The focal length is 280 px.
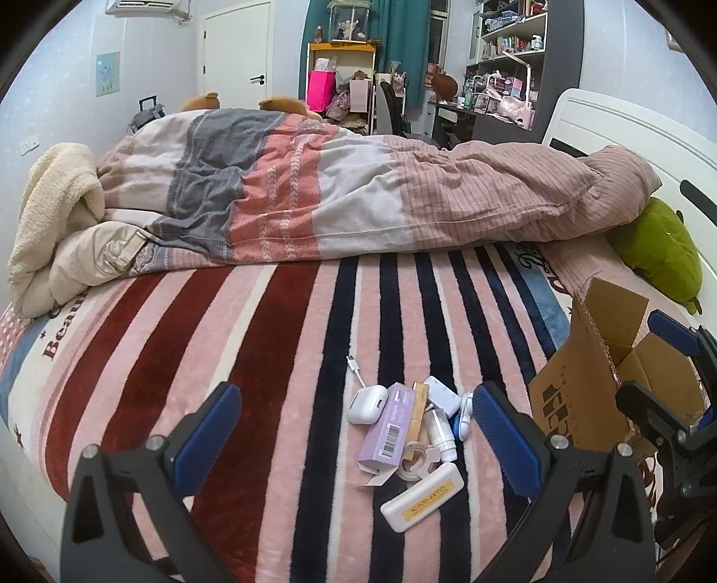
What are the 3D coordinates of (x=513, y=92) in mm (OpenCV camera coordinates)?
(1032, -1398, 1189)

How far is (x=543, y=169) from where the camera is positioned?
1.332 feet

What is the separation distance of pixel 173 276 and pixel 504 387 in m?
0.553

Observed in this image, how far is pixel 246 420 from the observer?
0.255 m

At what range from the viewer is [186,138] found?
437mm

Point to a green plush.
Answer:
(659,252)

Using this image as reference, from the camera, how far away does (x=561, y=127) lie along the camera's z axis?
0.844 meters

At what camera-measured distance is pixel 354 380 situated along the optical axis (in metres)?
0.311

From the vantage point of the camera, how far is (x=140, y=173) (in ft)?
1.303

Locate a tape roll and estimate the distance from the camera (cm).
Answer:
(414, 462), 23.6 cm

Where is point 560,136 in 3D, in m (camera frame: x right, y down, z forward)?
(0.983, -0.808, 0.867)

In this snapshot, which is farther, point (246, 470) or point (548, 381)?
point (548, 381)

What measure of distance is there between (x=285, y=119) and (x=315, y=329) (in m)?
0.529

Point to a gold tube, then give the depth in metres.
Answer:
(418, 412), 0.265 metres

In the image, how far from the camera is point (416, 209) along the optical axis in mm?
460

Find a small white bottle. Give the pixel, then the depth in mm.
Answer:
(438,433), 253 mm

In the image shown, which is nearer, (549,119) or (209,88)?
(549,119)

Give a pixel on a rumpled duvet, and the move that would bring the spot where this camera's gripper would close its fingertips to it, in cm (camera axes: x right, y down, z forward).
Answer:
(358, 198), offset (0.2, -21.4, 31.7)

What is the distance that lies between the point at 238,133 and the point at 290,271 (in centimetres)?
35.3

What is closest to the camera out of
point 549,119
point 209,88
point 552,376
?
point 552,376

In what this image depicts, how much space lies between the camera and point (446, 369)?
1.086 feet

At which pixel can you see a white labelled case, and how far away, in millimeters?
[422, 491], 201 millimeters

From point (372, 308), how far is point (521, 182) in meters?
0.390
